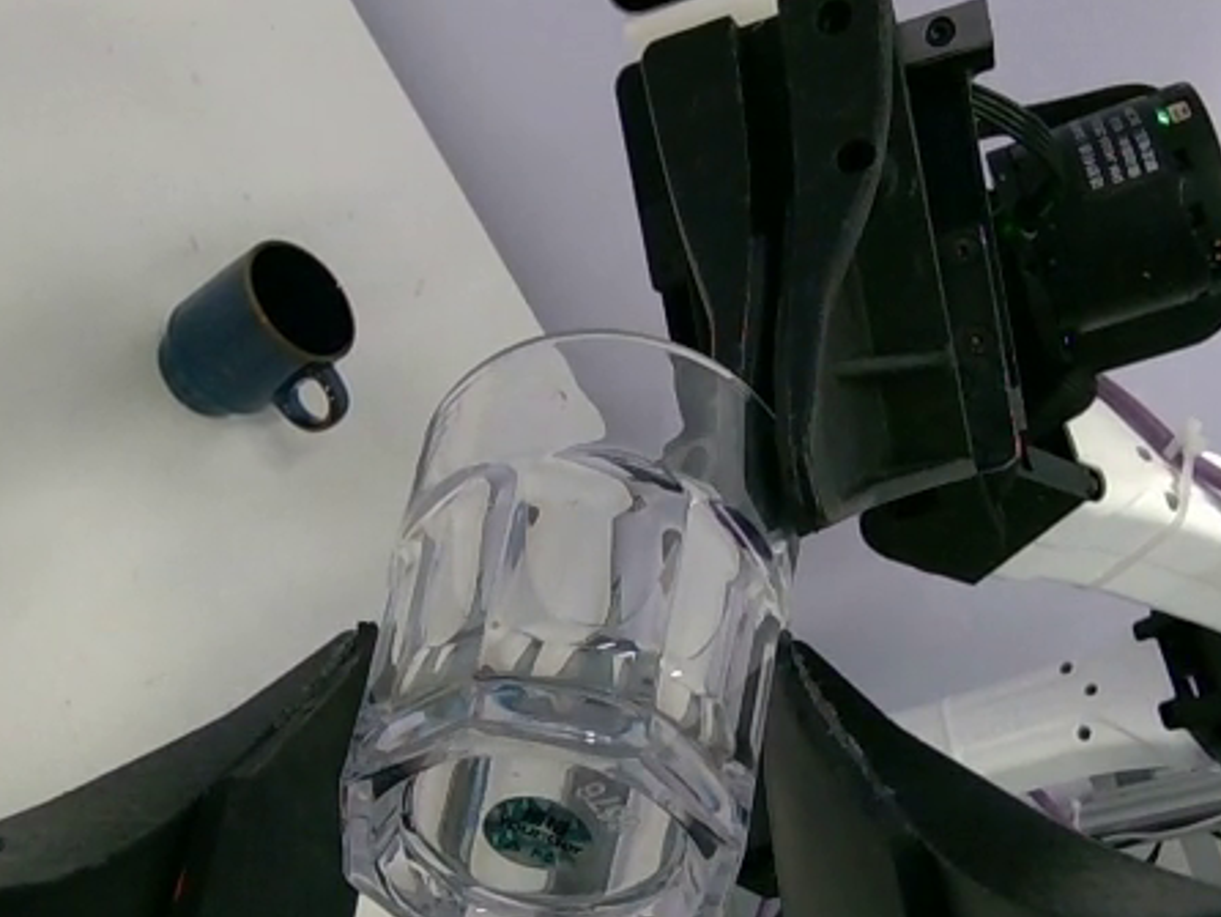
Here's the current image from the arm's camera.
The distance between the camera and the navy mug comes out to 0.48 m.
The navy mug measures 0.08 m across.
